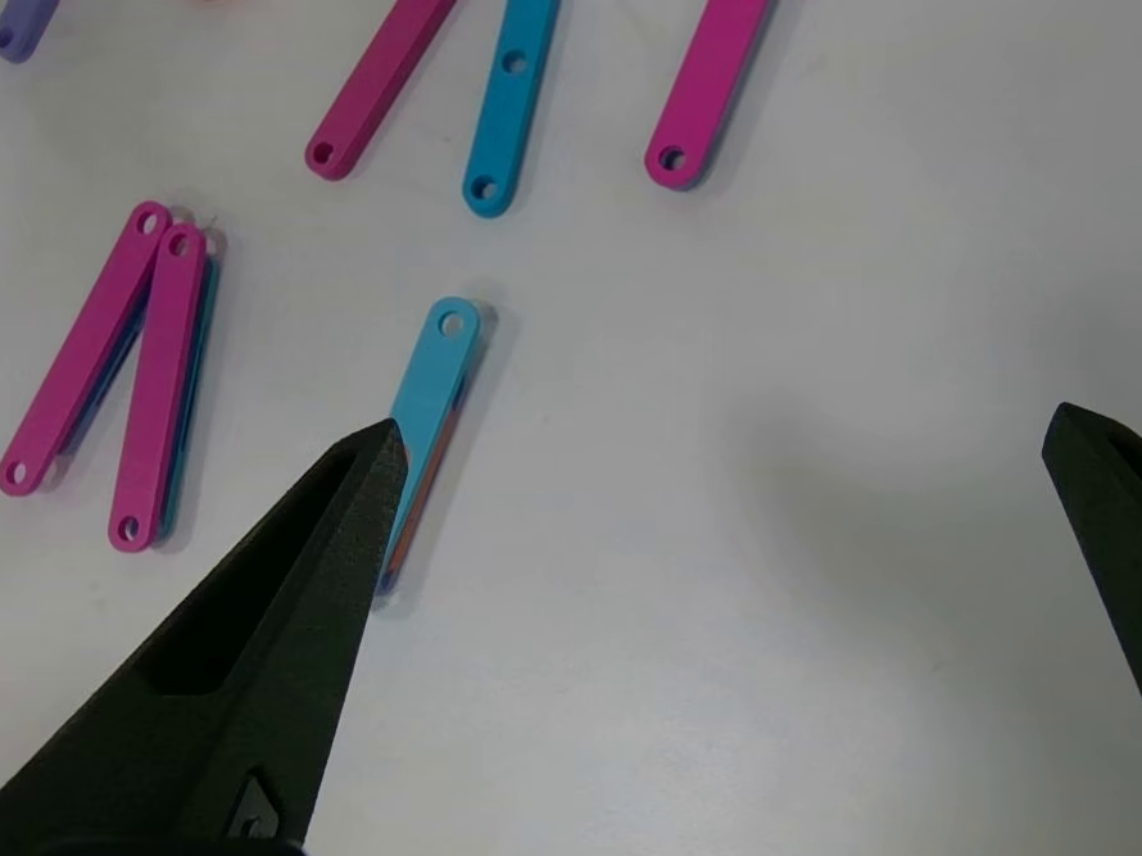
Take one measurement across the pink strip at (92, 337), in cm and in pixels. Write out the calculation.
Real span ≈ 12.8 cm
Edge pixels: (10, 494), (162, 207)
Apparent span = √((162 - 10)² + (494 - 207)²) = 325 px
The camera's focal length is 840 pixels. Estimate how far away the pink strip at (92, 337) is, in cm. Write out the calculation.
Distance = focal length · real span / apparent span = 840 · 12.8 / 325 = 33.1 cm
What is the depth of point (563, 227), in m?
0.303
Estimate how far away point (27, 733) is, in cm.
32.2
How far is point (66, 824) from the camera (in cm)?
6.4
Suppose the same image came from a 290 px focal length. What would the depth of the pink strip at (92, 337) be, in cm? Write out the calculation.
Distance = focal length · real span / apparent span = 290 · 12.8 / 325 = 11.4 cm
